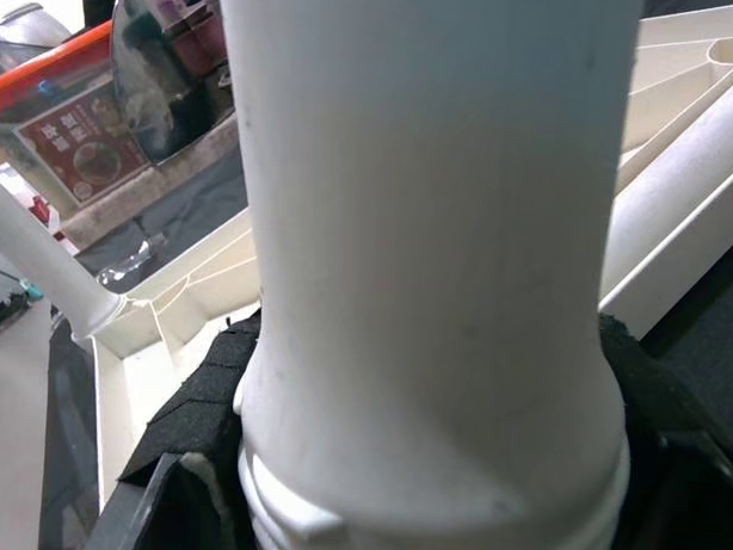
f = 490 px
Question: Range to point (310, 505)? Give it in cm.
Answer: around 5.9 centimeters

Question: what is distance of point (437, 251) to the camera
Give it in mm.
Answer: around 52 millimeters

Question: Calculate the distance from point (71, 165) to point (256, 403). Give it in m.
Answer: around 1.202 meters

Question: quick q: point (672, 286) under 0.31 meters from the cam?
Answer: yes

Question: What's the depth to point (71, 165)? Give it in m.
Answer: around 1.058 meters

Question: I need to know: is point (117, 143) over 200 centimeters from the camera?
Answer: no

